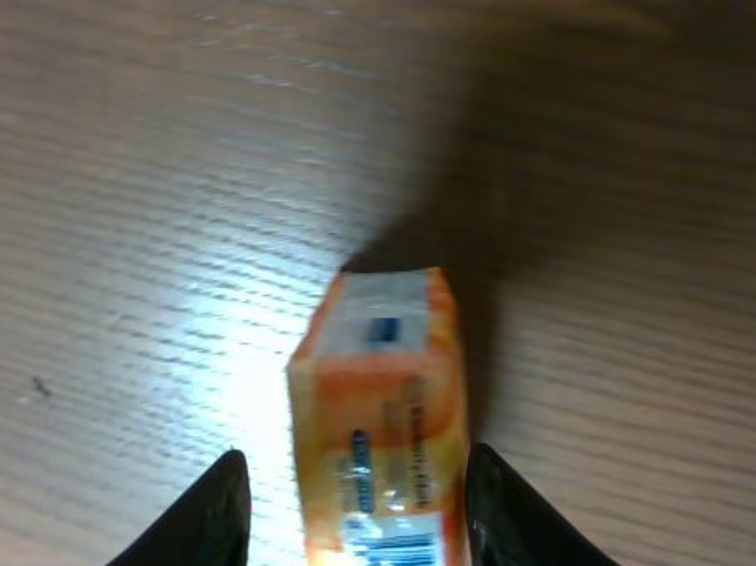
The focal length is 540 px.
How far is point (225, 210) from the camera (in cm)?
12.9
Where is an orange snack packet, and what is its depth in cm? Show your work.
Position in the image: (377, 367)
Edges: (295, 442), (465, 432)
Apparent span = √((465 − 295)² + (442 − 432)²) = 170 px
True span ≈ 2.7 cm
Distance from the camera = focal length × true span / apparent span = 540 × 2.7 / 170 = 8.6 cm
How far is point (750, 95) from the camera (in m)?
0.10
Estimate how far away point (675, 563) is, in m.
0.14
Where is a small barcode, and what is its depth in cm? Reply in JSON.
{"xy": [395, 558], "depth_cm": 8.4}
